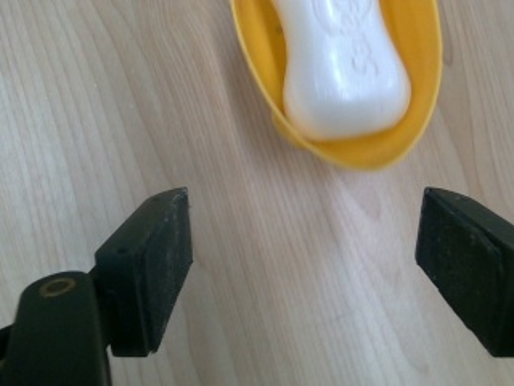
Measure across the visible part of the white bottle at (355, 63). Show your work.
Physical size ~ 4.5 cm
Endpoints: (286, 71), (401, 59)
Apparent size = sqrt((401 - 286)**2 + (71 - 59)**2) = 116 px
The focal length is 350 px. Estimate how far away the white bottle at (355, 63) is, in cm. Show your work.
Distance from the camera = focal length * physical size / apparent size = 350 * 4.5 / 116 = 13.6 cm
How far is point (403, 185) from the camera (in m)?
0.184
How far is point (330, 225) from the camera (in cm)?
18.3
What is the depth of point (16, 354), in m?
0.050
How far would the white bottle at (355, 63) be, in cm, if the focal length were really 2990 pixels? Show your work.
Distance from the camera = focal length * physical size / apparent size = 2990 * 4.5 / 116 = 116.0 cm
